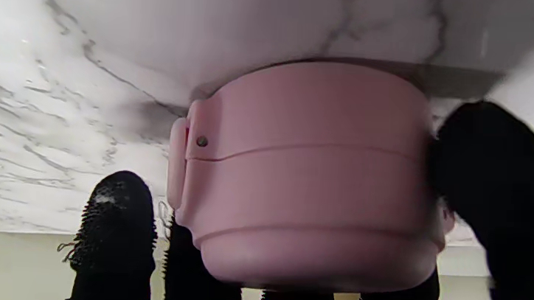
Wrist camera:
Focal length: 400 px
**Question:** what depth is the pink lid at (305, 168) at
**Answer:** approximately 7.7 cm

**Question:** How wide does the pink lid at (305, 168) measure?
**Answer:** approximately 5.9 cm

